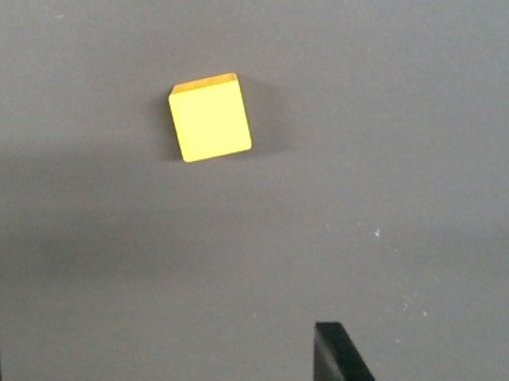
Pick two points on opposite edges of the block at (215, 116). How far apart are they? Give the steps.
True size ~ 4.9 cm
Opposite edges: (175, 125), (244, 110)
Apparent size = sqrt((244 - 175)**2 + (125 - 110)**2) = 71 px
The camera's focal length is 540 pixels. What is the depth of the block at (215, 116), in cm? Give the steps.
Depth = focal length * true size / apparent size = 540 * 4.9 / 71 = 37.3 cm
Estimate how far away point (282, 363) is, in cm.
47.6
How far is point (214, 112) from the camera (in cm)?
37.1
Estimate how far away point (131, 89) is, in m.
0.42
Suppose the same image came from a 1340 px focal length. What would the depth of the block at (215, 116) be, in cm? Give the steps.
Depth = focal length * true size / apparent size = 1340 * 4.9 / 71 = 92.5 cm
